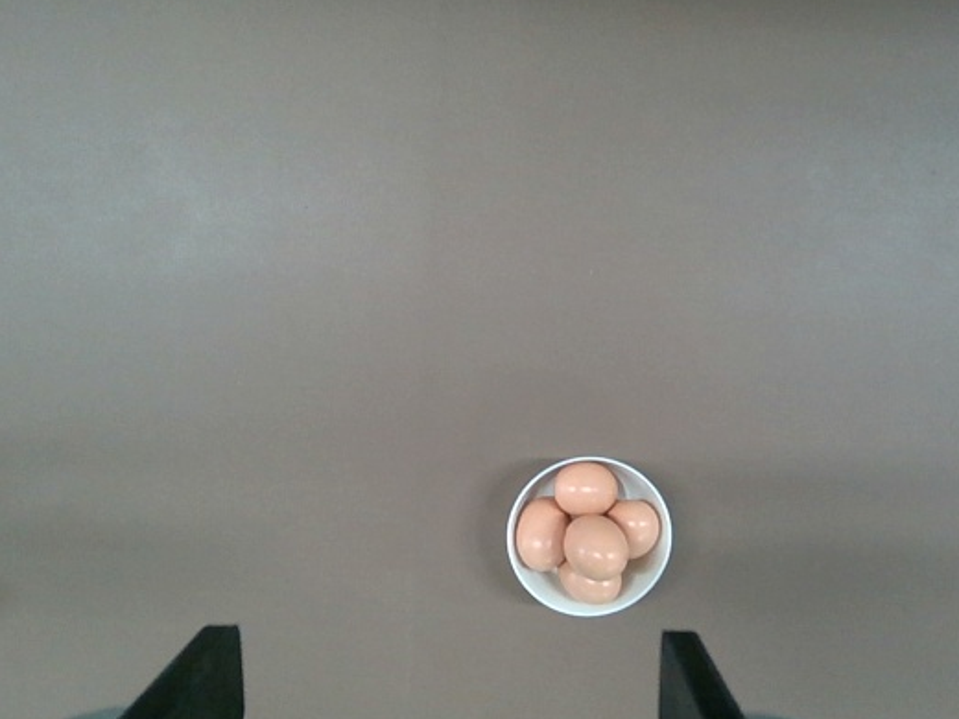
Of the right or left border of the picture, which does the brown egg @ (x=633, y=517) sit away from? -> left
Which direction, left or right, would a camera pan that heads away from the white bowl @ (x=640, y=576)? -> left
